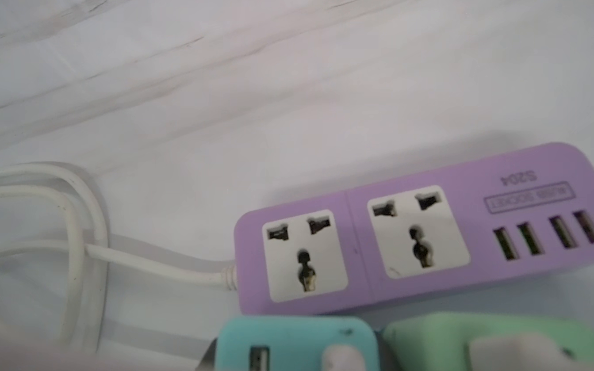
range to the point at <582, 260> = 111 mm
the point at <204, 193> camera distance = 177 mm
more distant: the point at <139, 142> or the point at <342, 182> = the point at <139, 142>
